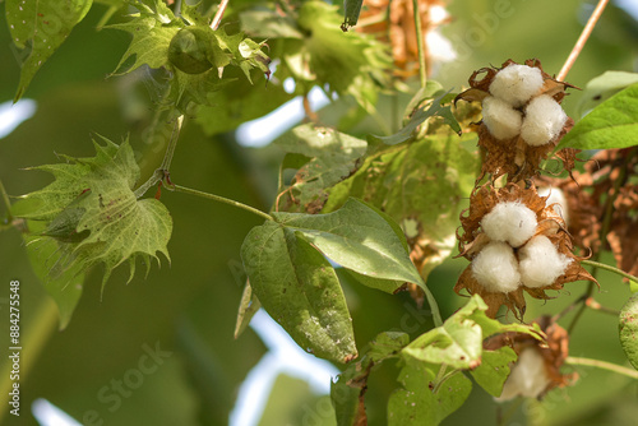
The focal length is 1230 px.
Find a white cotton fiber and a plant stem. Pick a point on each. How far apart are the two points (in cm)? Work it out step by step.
White cotton fiber: pixel (509, 223), depth ≈ 57.6 cm
Plant stem: pixel (220, 200), depth ≈ 58.6 cm
Difference across the image ≈ 13.7 cm
Depth difference = 58.6 - 57.6 = 1.0 cm
Total distance = √(difference across the image² + depth difference²) = √(13.7² + 1.0²) = 13.7 cm
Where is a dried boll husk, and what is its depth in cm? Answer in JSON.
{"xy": [484, 240], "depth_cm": 58.9}
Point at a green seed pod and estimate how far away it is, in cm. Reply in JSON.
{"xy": [190, 51], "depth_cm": 56.1}
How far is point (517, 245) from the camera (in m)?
0.58
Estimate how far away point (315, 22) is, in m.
0.75
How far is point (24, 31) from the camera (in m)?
0.59
